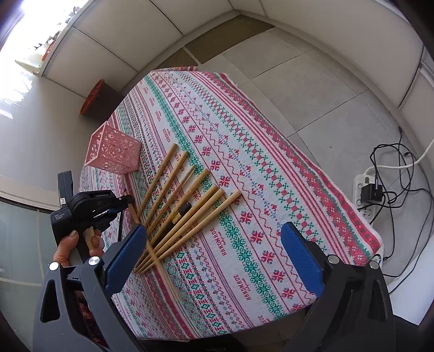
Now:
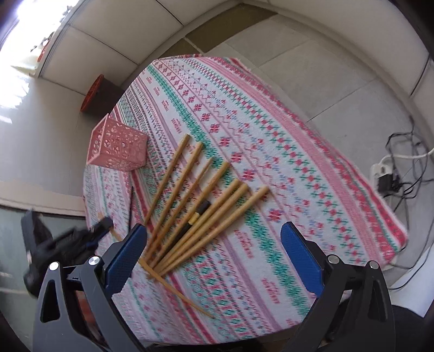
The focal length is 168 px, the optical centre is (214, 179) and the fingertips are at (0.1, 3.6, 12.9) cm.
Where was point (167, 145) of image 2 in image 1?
[157, 152]
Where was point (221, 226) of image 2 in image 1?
[199, 225]
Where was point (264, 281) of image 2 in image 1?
[236, 277]
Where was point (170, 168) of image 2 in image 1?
[158, 173]
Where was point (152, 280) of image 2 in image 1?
[139, 275]
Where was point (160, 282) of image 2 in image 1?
[146, 276]
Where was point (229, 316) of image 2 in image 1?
[205, 310]
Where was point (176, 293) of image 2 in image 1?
[159, 287]
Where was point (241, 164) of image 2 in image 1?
[219, 171]
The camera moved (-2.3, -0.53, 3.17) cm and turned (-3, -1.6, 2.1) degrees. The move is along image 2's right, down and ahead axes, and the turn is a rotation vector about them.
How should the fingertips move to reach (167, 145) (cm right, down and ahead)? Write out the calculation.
Match in image 1: (157, 152)
Lens distortion: small
With the camera's turn undone = (157, 152) rotated by (3, 1.6, -2.1) degrees = (161, 145)
Parallax in x = 161 - 167 = -6 px, too small to triangulate
Depth: about 30.4 cm
Right of the camera: about -8.9 cm
Down from the camera: about -6.4 cm
Offset = (right, down, depth) - fingertips = (-8.9, -6.4, 30.4) - (0.1, 3.6, 12.9) = (-9.0, -10.0, 17.5) cm
Would the fingertips close on that exact spot? no
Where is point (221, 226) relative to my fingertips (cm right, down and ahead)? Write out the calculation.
Match in image 1: (199, 225)
Lens distortion: small
With the camera's turn undone = (199, 225) rotated by (3, 1.6, -2.1) degrees = (205, 216)
Parallax in x = 205 - 221 = -16 px
Pixels from centre = 205 - 214 = -9 px
Depth = (focal length * move right - pixels from centre * move ahead) / parallax = (168 * (-2.3) - (-9) * 3.17) / (-16) = (-386.4 - (-28.53)) / (-16) = -357.87 / (-16) = 22.4 cm
Right of the camera: about 1.0 cm
Down from the camera: about 6.5 cm
Offset = (right, down, depth) - fingertips = (1.0, 6.5, 22.4) - (0.1, 3.6, 12.9) = (0.9, 2.9, 9.5) cm
Would the fingertips close on that exact spot? no
